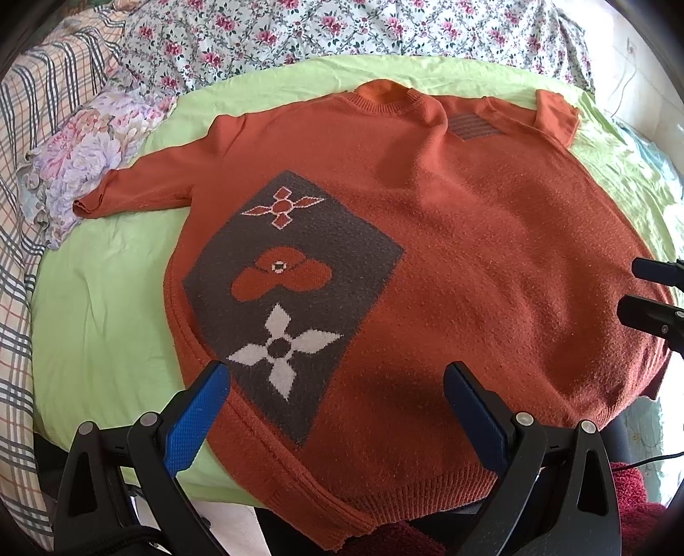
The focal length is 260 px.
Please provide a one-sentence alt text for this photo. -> A long-sleeved knitted sweater with a floral panel lies spread on a bed in front of two robotic grippers.
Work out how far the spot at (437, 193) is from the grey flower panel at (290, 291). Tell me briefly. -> About 6.2 in apart.
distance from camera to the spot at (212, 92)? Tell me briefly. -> Estimated at 16.9 in.
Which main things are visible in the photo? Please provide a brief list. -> Sweater, bedding, patterned fabrics, robotic grippers
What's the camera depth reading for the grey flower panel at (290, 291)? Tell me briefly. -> The depth is 7.0 in.
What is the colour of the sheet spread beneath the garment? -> Light green
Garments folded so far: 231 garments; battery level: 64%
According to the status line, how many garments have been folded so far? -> 231 garments
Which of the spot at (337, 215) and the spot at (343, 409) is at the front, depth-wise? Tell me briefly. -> Should be the spot at (343, 409).
